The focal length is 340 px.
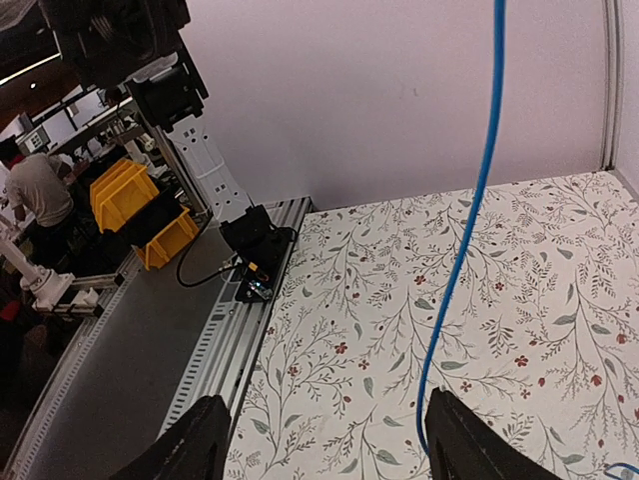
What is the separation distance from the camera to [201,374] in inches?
19.81

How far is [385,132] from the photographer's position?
68.3 cm

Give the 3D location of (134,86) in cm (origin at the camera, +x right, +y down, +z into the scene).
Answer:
(-24.1, -19.6, 36.6)

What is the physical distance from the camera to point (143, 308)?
0.690 metres

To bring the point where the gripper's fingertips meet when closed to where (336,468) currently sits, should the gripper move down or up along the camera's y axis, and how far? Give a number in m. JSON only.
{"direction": "down", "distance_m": 0.215}

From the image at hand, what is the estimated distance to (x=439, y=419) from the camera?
7.4cm

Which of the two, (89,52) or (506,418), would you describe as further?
(506,418)

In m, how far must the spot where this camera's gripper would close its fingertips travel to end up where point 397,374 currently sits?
0.352

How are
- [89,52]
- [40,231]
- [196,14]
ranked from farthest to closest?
[40,231], [196,14], [89,52]

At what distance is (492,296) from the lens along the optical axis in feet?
1.462

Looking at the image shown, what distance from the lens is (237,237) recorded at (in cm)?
57.1

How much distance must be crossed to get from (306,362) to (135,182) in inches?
22.12

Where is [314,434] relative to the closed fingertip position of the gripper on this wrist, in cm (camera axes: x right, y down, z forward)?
(-1.0, 19.2, 28.5)

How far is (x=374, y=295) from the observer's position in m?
0.525

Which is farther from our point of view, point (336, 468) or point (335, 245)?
point (335, 245)

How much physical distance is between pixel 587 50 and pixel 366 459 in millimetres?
788

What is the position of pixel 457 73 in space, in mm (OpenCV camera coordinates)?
(263, -316, 567)

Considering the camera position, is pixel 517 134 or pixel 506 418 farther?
pixel 517 134

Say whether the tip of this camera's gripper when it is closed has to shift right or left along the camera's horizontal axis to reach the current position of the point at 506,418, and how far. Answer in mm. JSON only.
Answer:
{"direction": "right", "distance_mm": 211}

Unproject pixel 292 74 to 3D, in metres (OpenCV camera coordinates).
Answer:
(-0.058, -0.332, 0.638)

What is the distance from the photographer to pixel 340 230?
0.683m

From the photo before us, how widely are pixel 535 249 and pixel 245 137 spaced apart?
644 mm

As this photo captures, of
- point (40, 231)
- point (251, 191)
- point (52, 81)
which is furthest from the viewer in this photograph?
point (52, 81)

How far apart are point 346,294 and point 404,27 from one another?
1.609 feet

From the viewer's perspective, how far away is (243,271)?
66.1 centimetres

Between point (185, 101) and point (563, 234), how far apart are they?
0.621 metres

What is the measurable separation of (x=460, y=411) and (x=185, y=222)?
82.9 cm
